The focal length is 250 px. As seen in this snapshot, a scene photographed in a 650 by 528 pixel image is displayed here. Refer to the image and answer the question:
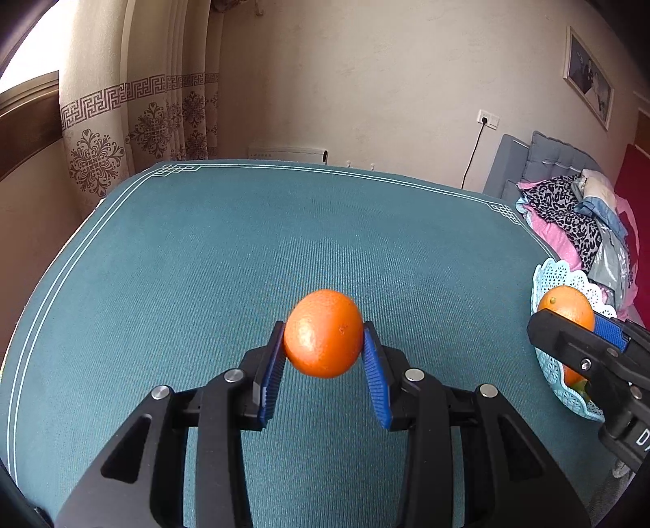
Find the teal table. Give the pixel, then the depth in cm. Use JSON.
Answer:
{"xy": [243, 252], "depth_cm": 22.8}

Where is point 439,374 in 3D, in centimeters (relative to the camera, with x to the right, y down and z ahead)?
(9.1, 8.3, 16.5)

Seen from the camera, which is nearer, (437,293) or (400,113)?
(437,293)

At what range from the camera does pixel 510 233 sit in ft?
1.159

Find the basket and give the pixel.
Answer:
[559, 276]

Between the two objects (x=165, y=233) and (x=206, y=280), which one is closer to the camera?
(x=206, y=280)

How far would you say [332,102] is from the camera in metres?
1.064

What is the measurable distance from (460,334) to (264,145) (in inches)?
51.13

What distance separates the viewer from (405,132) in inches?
46.70

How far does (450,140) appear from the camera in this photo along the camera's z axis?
47.44 inches

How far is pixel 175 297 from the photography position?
7.08 inches

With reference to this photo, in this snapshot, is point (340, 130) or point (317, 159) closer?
point (340, 130)

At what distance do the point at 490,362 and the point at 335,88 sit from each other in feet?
4.210

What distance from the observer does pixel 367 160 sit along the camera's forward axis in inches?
50.97

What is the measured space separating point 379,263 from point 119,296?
252mm

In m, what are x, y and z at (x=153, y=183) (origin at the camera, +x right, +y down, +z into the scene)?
(-0.254, -0.125, 0.299)

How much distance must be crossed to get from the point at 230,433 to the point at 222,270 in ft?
0.574

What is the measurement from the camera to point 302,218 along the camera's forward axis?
0.284m

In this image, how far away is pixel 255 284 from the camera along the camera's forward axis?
0.672 ft
